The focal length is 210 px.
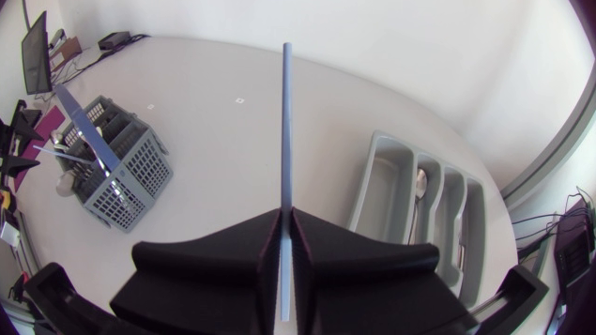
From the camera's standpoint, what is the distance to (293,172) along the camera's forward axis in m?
0.366

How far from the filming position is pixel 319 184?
35.7 centimetres

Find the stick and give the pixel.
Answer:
(284, 130)

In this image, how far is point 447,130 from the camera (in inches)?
19.59

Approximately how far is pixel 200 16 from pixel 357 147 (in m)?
0.718

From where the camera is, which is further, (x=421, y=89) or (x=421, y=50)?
(x=421, y=89)

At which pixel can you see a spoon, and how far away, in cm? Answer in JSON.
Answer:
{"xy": [422, 182], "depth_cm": 35.5}

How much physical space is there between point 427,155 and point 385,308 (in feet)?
1.268

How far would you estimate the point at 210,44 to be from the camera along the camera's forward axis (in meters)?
0.626

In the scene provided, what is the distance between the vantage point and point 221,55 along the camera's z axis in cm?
57.8

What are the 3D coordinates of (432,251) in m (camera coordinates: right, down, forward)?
(0.033, 0.021, 0.042)

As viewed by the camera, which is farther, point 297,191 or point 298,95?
point 298,95

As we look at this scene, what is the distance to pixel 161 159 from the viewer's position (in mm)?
286

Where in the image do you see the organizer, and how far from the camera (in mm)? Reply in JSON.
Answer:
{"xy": [388, 187], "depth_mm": 367}

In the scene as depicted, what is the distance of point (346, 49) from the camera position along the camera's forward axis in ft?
1.755

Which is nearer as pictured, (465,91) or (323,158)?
(323,158)

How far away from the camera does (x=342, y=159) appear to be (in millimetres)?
393

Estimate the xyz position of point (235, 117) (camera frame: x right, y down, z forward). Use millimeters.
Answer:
(-131, -103, 424)

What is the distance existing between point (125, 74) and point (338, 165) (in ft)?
2.460

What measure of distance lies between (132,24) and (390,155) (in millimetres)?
1290
